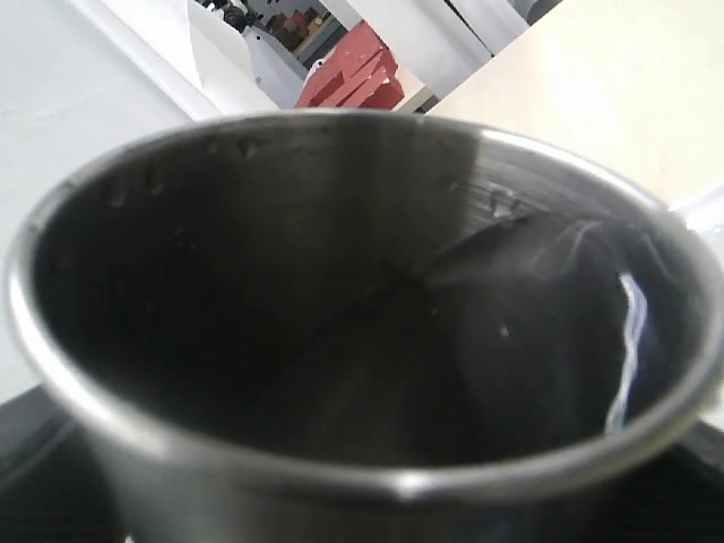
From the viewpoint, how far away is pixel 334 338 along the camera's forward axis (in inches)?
5.80

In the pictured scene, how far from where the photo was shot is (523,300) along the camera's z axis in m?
0.127

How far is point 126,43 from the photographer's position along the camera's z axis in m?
0.647

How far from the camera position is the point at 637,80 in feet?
1.618

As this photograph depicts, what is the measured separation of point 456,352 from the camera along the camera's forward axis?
0.457 feet

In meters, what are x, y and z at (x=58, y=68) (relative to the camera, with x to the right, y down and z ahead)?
(-0.307, -0.181, 0.573)

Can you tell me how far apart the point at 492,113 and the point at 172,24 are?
391mm

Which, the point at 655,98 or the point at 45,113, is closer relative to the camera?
the point at 655,98

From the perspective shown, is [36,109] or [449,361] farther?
[36,109]

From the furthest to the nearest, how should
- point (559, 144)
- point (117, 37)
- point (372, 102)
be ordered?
point (372, 102) → point (117, 37) → point (559, 144)

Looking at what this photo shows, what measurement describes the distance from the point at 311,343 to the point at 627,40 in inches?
21.18

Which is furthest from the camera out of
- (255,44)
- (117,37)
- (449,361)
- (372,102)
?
(255,44)

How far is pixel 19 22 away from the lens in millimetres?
563

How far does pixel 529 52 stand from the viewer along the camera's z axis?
0.714 metres

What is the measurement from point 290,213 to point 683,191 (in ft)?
1.085

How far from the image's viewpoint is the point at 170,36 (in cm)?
65.5

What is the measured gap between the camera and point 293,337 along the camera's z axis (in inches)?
5.76

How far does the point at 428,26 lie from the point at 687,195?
619 millimetres

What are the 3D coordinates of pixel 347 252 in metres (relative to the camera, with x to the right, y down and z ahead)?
(-0.003, 0.002, 0.143)

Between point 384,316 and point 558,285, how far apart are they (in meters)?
0.046

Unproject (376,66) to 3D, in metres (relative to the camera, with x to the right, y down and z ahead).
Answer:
(0.034, -0.379, 1.175)

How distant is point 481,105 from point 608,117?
0.815 feet

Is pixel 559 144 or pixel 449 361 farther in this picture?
pixel 559 144
